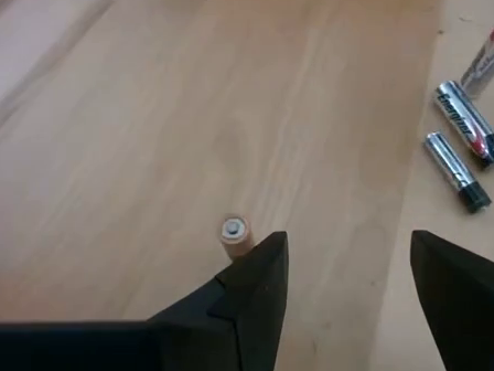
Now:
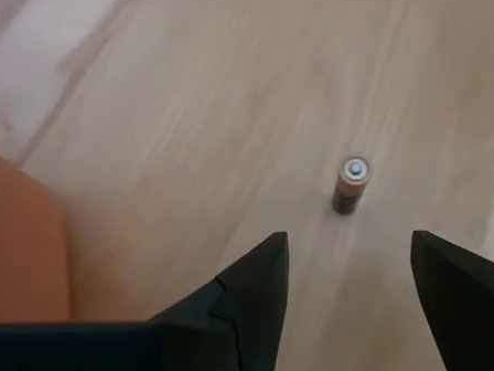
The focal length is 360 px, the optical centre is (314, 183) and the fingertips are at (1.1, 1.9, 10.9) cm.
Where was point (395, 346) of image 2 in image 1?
out of view
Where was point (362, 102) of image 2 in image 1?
[266, 160]
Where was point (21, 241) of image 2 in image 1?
out of view
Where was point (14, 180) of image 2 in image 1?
out of view
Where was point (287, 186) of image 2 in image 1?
[190, 246]
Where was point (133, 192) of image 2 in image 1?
[26, 263]
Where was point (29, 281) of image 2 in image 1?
out of view
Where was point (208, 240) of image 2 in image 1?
[105, 307]
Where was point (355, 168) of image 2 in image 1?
[231, 228]
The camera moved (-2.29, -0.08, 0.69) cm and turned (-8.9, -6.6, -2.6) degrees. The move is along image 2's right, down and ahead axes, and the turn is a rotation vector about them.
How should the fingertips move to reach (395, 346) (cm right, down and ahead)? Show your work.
Match in image 1: out of view, so can't triangulate
Estimated depth ≈ 13.2 cm
Right of the camera = (x − centre x) × depth / focal length = (395 − 314) × 13.2 / 360 = 3.0 cm
Down from the camera = (y − centre y) × depth / focal length = (346 − 183) × 13.2 / 360 = 6.0 cm
From the fingertips = (right, down, depth) − fingertips = (3.0, 6.0, 13.2) − (1.1, 1.9, 10.9) = (1.9, 4.1, 2.3) cm
If I closed now, would that point be between the fingertips? no
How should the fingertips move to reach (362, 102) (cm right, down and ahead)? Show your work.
Match in image 1: (266, 160)
Lens distortion: small
With the camera's turn undone = (266, 160) rotated by (8.9, 6.6, 2.6) degrees = (310, 102)
Disparity in x = 310 − 362 = -52 px
Pixels from centre = 310 − 314 = -4 px
Depth = (focal length × move right − pixels from centre × move ahead) / disparity = (360 × (-2.29) − (-4) × 0.69) / (-52) = (-824.4 − (-2.76)) / (-52) = -821.64 / (-52) = 15.8 cm
Right of the camera = (x − centre x) × depth / focal length = (362 − 314) × 15.8 / 360 = 2.1 cm
Down from the camera = (y − centre y) × depth / focal length = (102 − 183) × 15.8 / 360 = -3.6 cm
From the fingertips = (right, down, depth) − fingertips = (2.1, -3.6, 15.8) − (1.1, 1.9, 10.9) = (1.0, -5.5, 4.9) cm
If I closed now, would that point be between the fingertips? no
